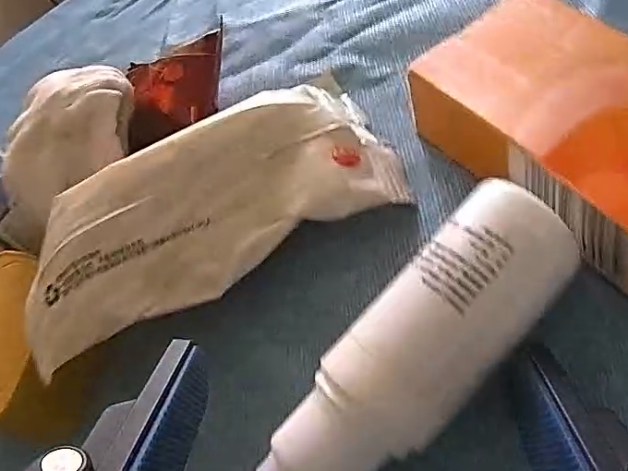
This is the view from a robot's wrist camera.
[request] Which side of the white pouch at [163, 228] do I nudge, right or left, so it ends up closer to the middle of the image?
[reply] left
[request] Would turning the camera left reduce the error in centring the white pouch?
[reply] yes
